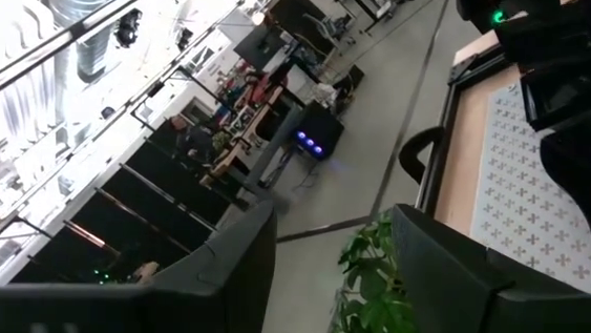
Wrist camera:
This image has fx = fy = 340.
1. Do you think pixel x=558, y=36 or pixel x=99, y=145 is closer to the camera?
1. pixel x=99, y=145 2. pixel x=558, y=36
2
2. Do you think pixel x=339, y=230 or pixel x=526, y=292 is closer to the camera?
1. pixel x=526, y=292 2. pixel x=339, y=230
1
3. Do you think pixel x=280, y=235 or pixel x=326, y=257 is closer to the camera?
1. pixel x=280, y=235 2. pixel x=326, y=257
2
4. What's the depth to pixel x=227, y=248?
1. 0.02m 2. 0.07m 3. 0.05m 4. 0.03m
2
